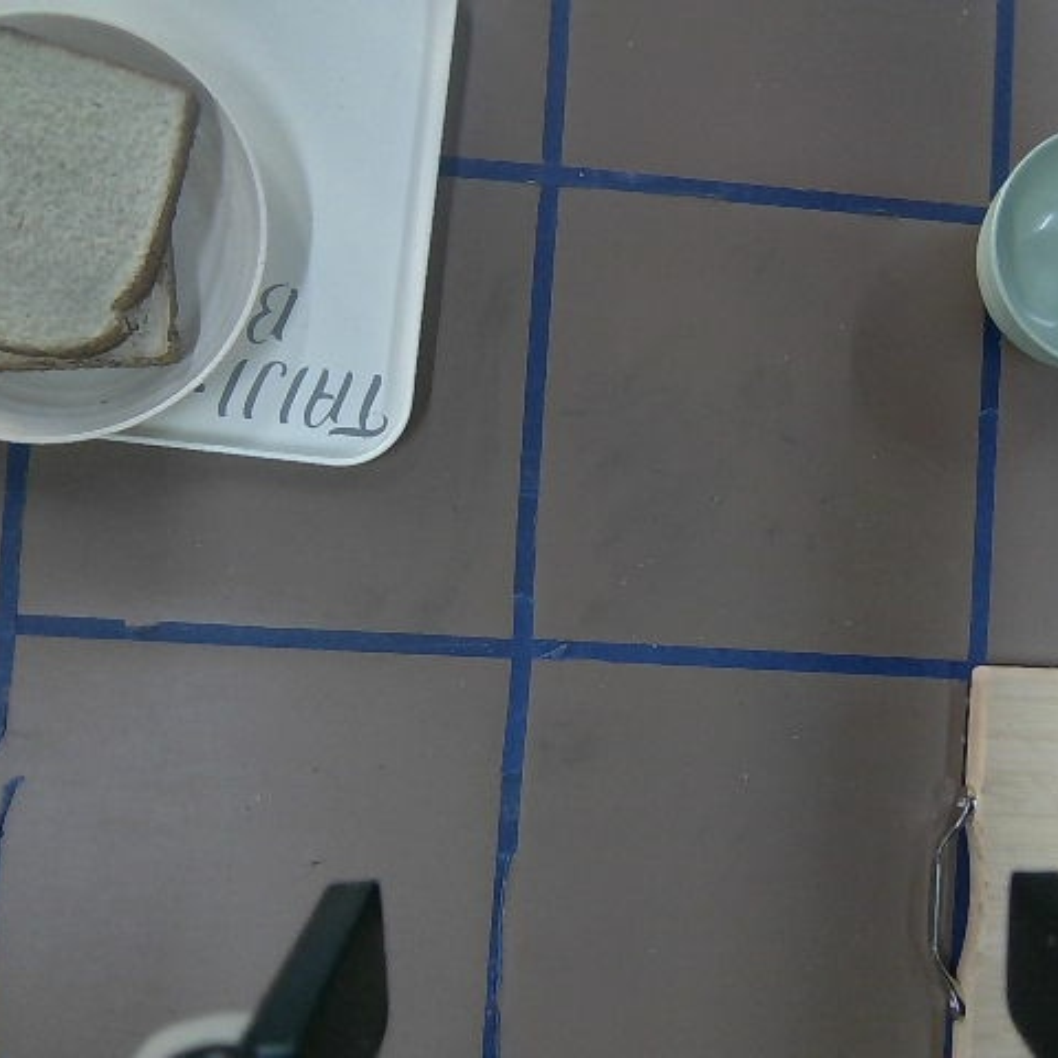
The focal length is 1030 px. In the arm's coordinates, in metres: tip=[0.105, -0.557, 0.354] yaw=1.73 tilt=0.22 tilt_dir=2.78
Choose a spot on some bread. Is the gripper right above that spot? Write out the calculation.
Bread: at (47, 170)
Going straight down, the gripper lands at: (565, 699)
Error right in the picture ≈ -0.226 m
Error up in the picture ≈ 0.242 m
Picture right, in the arm's axes = (cos(yaw), sin(yaw)) = (cos(1.73), sin(1.73)) = (-0.159, 0.987)
Picture up, in the arm's axes = (-sin(yaw), cos(yaw)) = (-0.987, -0.159)
Move = error right × picture right + error up × picture up = -0.226 × (-0.159, 0.987) + 0.242 × (-0.987, -0.159) = (-0.203, -0.262) m
Goal = tip + move = (0.105, -0.557) + (-0.203, -0.262) = (-0.098, -0.819) m
Distance to move = √((-0.203)² + (-0.262)²) = 0.331 m
Lined up (within 0.02 m)? 0.331 ≥ 0.02, so no
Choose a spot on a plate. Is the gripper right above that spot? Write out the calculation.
Plate: at (219, 225)
Going straight down, the gripper lands at: (565, 699)
Error right in the picture ≈ -0.164 m
Error up in the picture ≈ 0.234 m
Picture right, in the arm's axes = (cos(yaw), sin(yaw)) = (cos(1.73), sin(1.73)) = (-0.159, 0.987)
Picture up, in the arm's axes = (-sin(yaw), cos(yaw)) = (-0.987, -0.159)
Move = error right × picture right + error up × picture up = -0.164 × (-0.159, 0.987) + 0.234 × (-0.987, -0.159) = (-0.205, -0.199) m
Goal = tip + move = (0.105, -0.557) + (-0.205, -0.199) = (-0.100, -0.756) m
Distance to move = √((-0.205)² + (-0.199)²) = 0.286 m
Lined up (within 0.02 m)? 0.286 ≥ 0.02, so no
